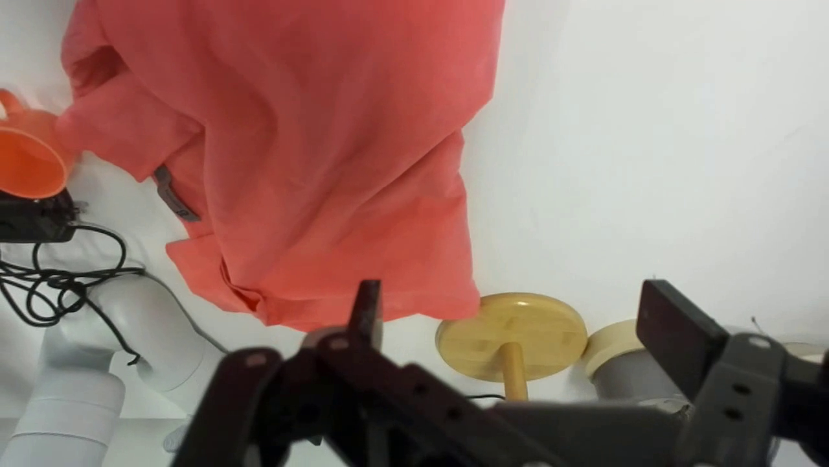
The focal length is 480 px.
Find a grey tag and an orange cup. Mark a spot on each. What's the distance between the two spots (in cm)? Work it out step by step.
Grey tag: at (162, 174), depth: about 36.8 cm
Orange cup: at (35, 161), depth: about 33.3 cm
Offset across the image: about 7.1 cm
Depth offset = 36.8 - 33.3 = 3.5 cm
Distance = sqrt(offset across the image^2 + depth offset^2) = sqrt(7.1^2 + 3.5^2) = 7.9 cm
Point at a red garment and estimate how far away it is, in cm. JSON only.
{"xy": [306, 190], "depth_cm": 35.3}
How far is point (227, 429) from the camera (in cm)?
8.7
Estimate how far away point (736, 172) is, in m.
0.36
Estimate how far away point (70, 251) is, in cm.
44.1
